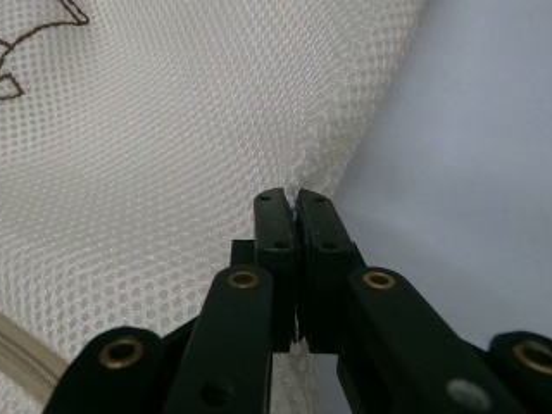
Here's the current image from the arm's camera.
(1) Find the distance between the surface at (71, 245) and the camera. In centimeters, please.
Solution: 14.3
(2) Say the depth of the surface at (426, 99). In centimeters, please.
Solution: 15.7
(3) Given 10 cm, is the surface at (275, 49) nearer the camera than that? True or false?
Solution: false
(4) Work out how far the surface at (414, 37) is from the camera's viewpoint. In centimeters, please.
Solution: 17.1
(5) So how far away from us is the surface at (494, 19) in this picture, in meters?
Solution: 0.170
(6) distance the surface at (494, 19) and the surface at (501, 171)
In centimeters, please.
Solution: 7.7
